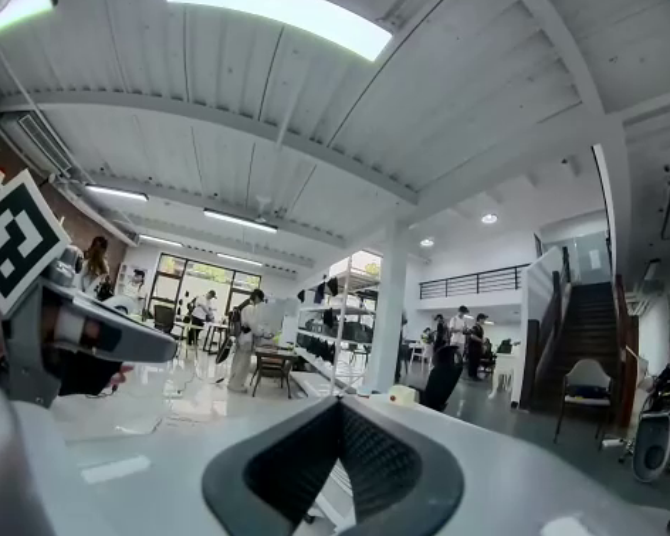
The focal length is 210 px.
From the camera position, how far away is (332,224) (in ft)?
11.986

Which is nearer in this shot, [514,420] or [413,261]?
[514,420]

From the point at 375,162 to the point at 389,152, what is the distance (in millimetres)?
207

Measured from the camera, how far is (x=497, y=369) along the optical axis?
269.3cm

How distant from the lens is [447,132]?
5.186ft

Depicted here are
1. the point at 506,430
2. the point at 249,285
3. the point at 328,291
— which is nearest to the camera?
the point at 506,430

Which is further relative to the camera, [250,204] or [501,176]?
[250,204]

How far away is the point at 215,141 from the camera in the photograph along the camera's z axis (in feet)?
6.886

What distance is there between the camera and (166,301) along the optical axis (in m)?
4.206

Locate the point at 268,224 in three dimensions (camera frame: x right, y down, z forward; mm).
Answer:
(-1017, -679, 3213)

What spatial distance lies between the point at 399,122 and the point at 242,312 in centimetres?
291.2

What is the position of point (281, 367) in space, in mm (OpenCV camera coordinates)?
(-887, 1620, 3178)

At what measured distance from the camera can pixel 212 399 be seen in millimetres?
2084

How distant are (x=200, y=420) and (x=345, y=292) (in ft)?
6.473

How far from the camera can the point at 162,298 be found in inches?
165.08

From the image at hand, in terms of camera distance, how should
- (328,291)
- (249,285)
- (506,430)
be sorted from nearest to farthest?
(506,430) → (328,291) → (249,285)

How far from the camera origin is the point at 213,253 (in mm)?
4763

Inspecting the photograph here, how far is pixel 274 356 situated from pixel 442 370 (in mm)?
2422

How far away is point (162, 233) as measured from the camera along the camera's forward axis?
167.24 inches

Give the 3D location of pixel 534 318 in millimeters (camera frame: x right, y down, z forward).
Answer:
(2978, 676, 2369)

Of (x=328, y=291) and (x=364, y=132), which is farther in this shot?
(x=328, y=291)

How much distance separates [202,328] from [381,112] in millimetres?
4694

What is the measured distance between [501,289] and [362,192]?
349.3cm
